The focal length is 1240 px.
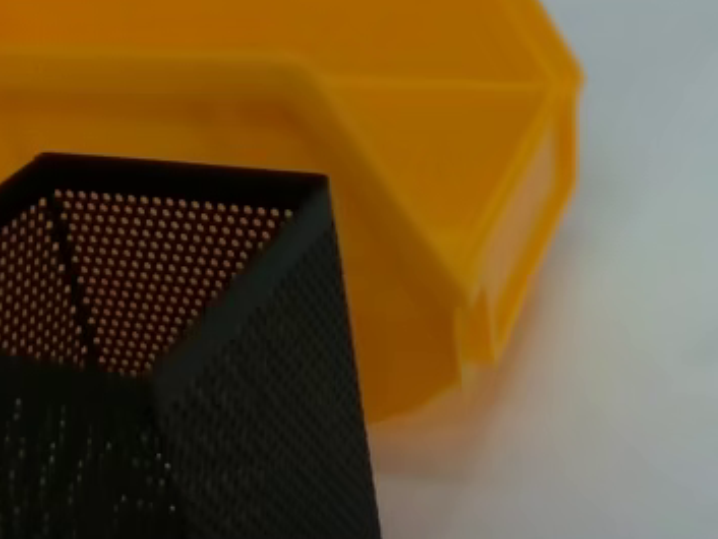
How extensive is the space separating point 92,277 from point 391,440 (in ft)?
0.341

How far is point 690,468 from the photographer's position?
322 mm

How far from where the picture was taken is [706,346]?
0.369 metres

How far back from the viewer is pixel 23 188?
0.270 meters

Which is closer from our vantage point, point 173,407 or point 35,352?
point 173,407

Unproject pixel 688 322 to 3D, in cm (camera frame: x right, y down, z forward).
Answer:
(10.1, 1.6, 38.1)

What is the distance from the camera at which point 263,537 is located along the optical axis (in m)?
0.237

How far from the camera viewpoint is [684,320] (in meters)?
0.382

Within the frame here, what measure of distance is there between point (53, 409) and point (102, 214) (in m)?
0.079

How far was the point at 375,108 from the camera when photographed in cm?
42.4

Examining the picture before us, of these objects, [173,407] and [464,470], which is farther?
[464,470]

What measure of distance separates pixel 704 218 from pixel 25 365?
294mm

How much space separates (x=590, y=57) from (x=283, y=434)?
38.2cm

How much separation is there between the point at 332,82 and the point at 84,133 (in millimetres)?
130

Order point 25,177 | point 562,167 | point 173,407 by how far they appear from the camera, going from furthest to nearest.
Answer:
point 562,167, point 25,177, point 173,407

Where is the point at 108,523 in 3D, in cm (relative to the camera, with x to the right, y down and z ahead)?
(-4.3, 4.4, 21.7)

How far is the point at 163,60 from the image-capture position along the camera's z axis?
0.290 meters

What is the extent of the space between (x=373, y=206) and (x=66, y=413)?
0.350 feet

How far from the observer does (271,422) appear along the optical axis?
23.5cm

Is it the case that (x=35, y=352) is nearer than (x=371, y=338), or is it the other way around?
(x=35, y=352)

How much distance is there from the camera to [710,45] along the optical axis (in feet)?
1.876

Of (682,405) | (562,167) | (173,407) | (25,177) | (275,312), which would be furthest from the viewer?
(562,167)

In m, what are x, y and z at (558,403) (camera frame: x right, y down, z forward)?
(0.057, 0.038, 0.353)
